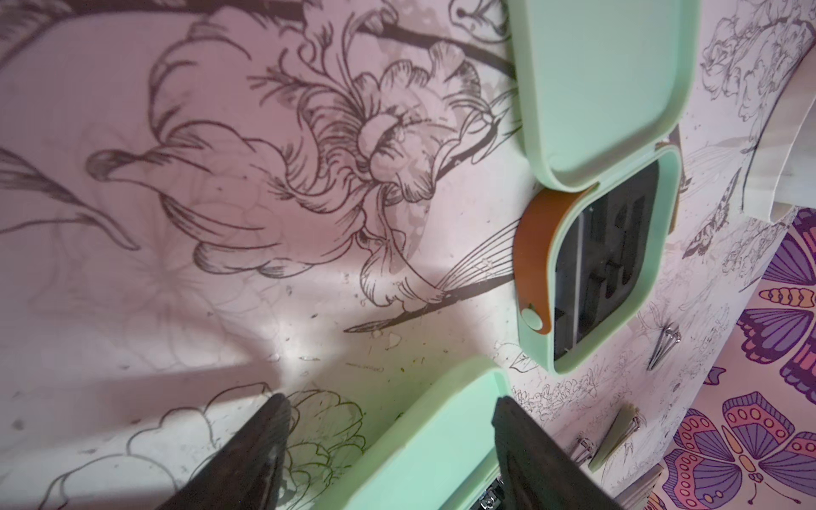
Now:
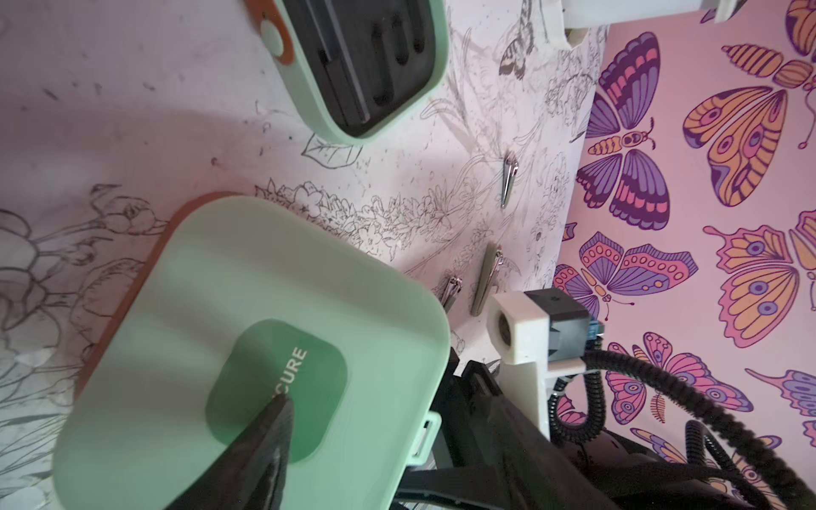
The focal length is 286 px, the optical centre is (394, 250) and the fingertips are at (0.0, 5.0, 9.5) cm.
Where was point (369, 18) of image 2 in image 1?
[590, 265]
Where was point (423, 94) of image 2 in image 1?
[622, 317]
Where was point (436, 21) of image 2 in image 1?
[648, 258]
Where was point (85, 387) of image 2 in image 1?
out of view
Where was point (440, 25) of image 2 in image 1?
[652, 258]
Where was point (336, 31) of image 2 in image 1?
[576, 292]
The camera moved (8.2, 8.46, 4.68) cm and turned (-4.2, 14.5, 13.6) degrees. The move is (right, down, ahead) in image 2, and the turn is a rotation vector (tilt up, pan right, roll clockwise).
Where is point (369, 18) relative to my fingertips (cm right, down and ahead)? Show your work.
In image 1: (590, 265)
Lens distortion: small, but non-square pixels can throw off triangulation
Estimated depth ≈ 13.8 cm
Right of the camera ≈ -1.2 cm
Down from the camera ≈ -10.5 cm
From the fingertips = (right, down, depth) - fingertips = (-1.2, -10.5, 13.8) - (0.0, 5.0, 9.5) = (-1.2, -15.5, 4.3) cm
Between the fingers? no
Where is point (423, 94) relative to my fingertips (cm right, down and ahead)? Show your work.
In image 1: (622, 317)
Lens distortion: small, but non-square pixels can throw off triangulation
Estimated depth ≈ 16.8 cm
Right of the camera ≈ 1.7 cm
Down from the camera ≈ -8.6 cm
From the fingertips = (right, down, depth) - fingertips = (1.7, -8.6, 16.8) - (0.0, 5.0, 9.5) = (1.7, -13.6, 7.3) cm
Between the fingers? no
